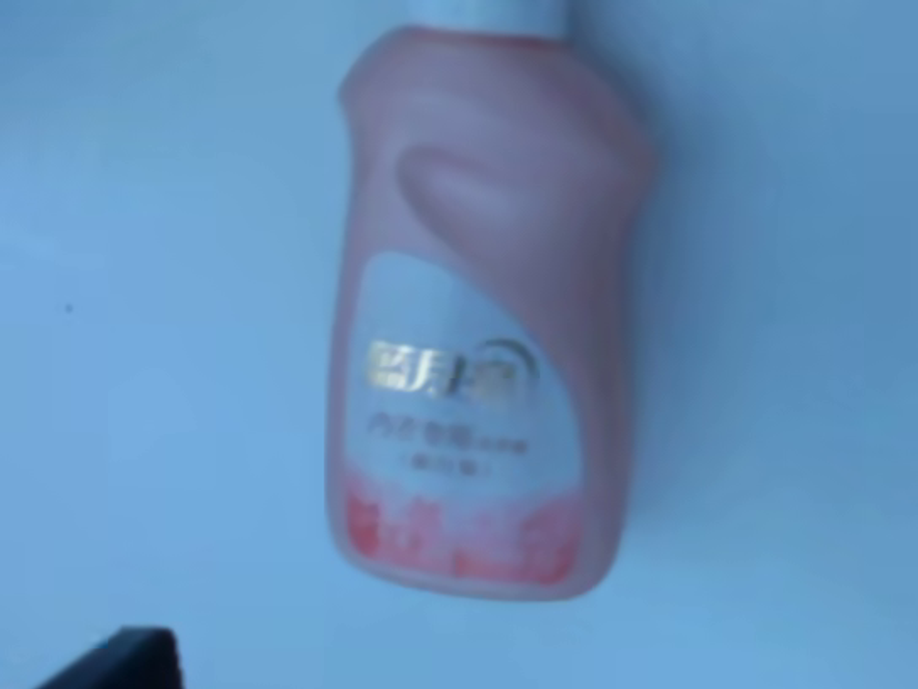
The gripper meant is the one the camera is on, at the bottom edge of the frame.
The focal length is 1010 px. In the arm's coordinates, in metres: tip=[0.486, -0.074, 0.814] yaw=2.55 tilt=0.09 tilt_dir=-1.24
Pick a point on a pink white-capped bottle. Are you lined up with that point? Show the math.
Pink white-capped bottle: at (478, 438)
Spot straight below the gripper: (588, 465)
Offset right in the image: about -0.019 m
Offset up in the image: about 0.007 m
Image right, in the arm's axes = (cos(yaw), sin(yaw)) = (cos(2.55), sin(2.55)) = (-0.830, 0.558)
Image up, in the arm's axes = (-sin(yaw), cos(yaw)) = (-0.558, -0.830)
Move = offset right * image right + offset up * image up = -0.019 * (-0.830, 0.558) + 0.007 * (-0.558, -0.830) = (0.012, -0.016) m
Goal = tip + move = (0.486, -0.074) + (0.012, -0.016) = (0.498, -0.090) m
Length of the move = sqrt(0.012^2 + (-0.016)^2) = 0.02000 m
Lined up (within 0.02 m)? 0.02000 >= 0.02, so no
